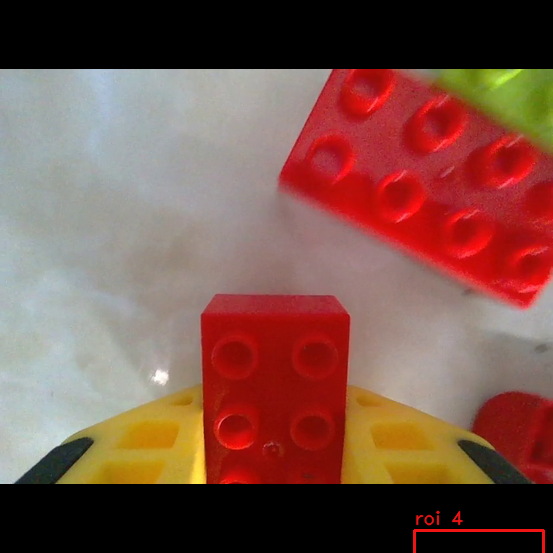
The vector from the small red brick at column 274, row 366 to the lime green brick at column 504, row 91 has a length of three inches.
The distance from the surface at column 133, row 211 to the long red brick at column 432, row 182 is three inches.
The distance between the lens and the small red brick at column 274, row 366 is three inches.
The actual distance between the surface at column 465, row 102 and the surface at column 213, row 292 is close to three inches.
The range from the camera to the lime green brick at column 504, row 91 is three inches.
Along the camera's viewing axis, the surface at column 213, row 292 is four inches out.
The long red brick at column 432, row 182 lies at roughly three inches from the camera.
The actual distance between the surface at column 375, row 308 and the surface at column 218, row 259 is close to two inches.
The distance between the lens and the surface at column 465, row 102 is three inches.
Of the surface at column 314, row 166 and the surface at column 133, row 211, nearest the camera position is the surface at column 314, row 166.
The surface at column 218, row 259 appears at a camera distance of four inches.
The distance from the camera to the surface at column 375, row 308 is four inches.
